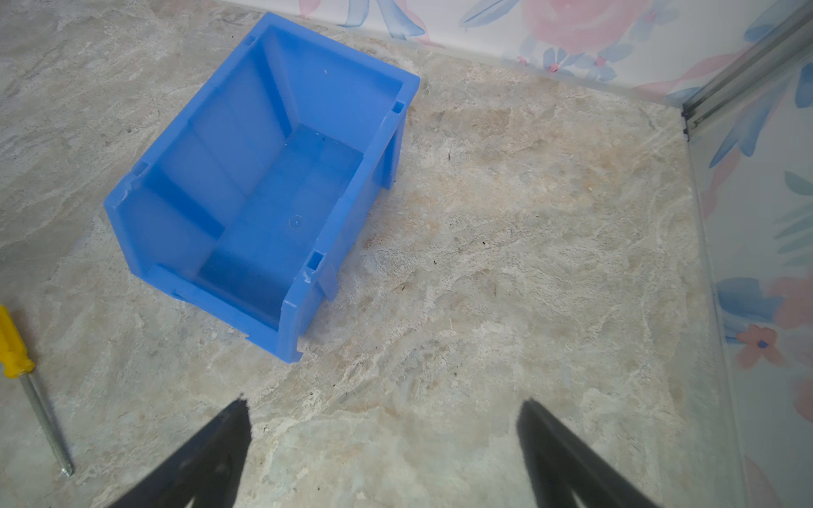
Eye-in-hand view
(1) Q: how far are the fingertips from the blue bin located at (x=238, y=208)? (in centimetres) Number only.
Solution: 28.7
